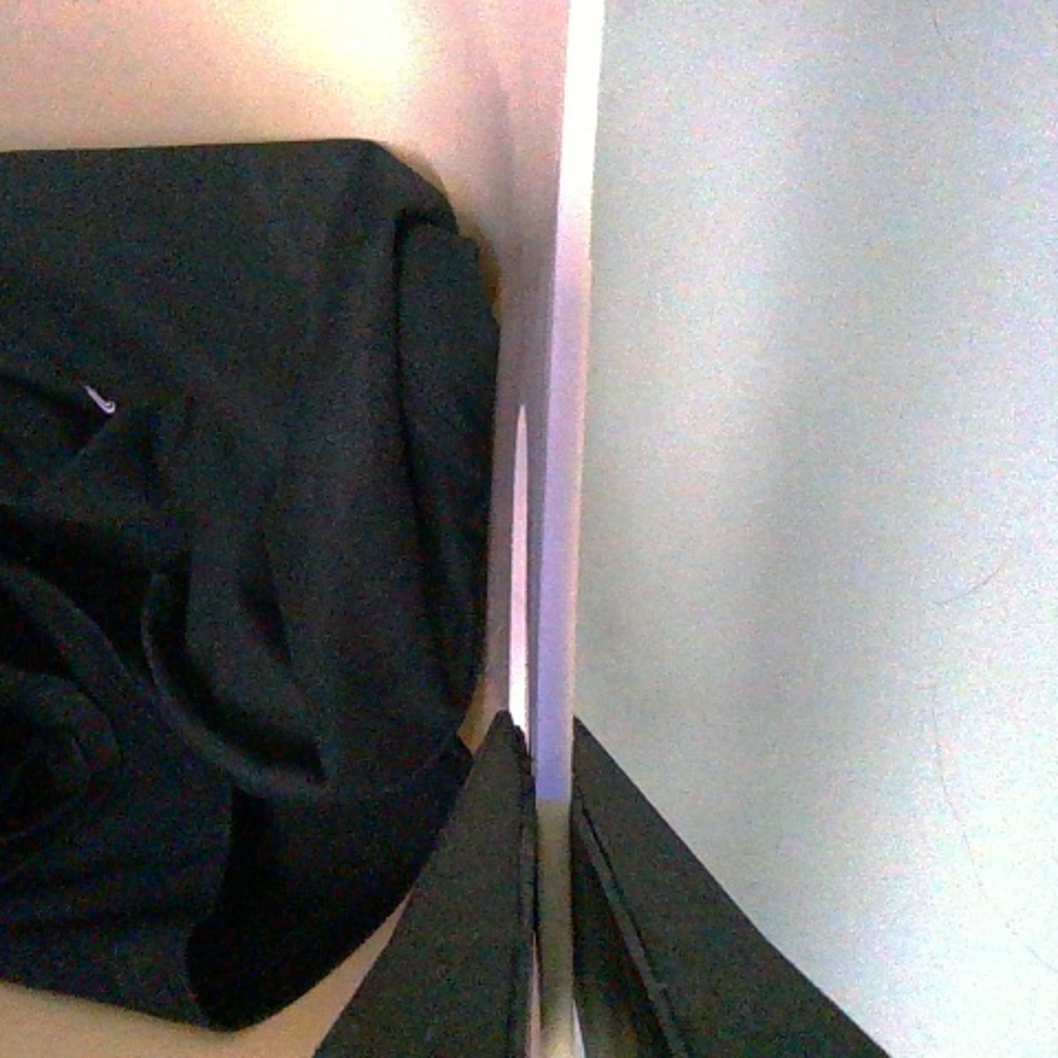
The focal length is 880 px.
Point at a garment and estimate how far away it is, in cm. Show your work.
Location: (131, 488)
Edges: (116, 150), (116, 1001)
Apparent span = 1001 − 150 = 851 px
Actual span ≈ 23.6 cm
Distance = focal length × actual span ÷ apparent span = 880 × 23.6 ÷ 851 = 24.4 cm
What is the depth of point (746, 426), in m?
0.309
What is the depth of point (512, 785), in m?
0.085
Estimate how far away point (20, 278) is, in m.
0.245
